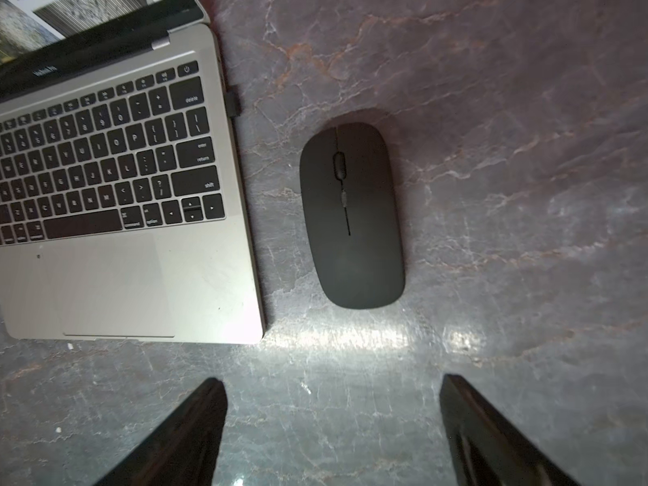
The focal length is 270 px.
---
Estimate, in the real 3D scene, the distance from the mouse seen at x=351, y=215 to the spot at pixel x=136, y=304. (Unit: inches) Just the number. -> 8.2
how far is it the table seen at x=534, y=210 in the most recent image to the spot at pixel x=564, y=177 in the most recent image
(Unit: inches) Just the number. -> 0.8
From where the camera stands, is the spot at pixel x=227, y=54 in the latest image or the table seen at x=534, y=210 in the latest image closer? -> table seen at x=534, y=210 in the latest image
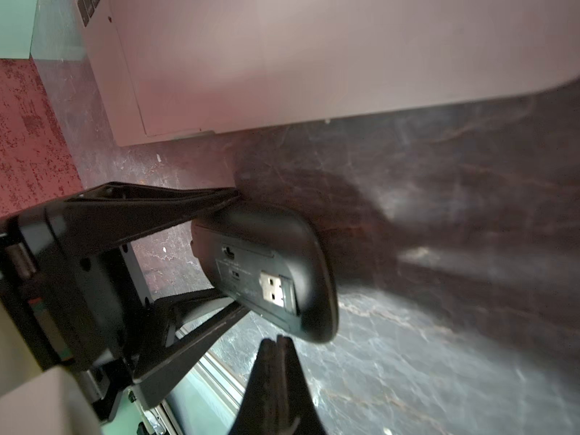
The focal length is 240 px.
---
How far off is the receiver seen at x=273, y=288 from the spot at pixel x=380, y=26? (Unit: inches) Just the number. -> 3.6
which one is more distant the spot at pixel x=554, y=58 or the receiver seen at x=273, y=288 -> receiver seen at x=273, y=288
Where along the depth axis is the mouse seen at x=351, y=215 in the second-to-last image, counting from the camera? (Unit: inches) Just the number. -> 6.5
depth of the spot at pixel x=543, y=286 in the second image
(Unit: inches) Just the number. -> 2.8
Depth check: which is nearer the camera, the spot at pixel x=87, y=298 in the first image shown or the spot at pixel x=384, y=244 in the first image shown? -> spot at pixel x=384, y=244 in the first image shown
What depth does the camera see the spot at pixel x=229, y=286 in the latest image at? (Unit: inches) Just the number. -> 5.3
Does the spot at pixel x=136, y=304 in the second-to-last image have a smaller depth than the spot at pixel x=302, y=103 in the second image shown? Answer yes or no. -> no
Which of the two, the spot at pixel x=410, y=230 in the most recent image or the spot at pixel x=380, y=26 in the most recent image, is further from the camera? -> spot at pixel x=410, y=230 in the most recent image
